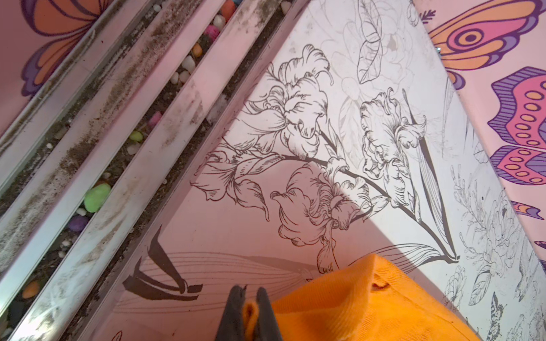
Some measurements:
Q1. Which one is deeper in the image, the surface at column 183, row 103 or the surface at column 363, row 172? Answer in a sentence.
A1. It would be the surface at column 363, row 172.

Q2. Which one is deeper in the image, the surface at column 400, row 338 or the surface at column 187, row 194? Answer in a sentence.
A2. It would be the surface at column 400, row 338.

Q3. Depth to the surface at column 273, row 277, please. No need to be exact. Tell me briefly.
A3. 16 cm, roughly.

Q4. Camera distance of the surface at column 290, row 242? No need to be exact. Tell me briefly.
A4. 17 cm, roughly.

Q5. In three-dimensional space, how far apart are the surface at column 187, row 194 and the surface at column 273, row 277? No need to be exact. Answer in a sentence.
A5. My estimate is 8 cm.

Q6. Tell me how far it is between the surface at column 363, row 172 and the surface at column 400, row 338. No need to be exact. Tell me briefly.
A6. ~17 cm

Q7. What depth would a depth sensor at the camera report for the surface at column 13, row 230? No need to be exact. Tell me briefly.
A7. Close to 12 cm.

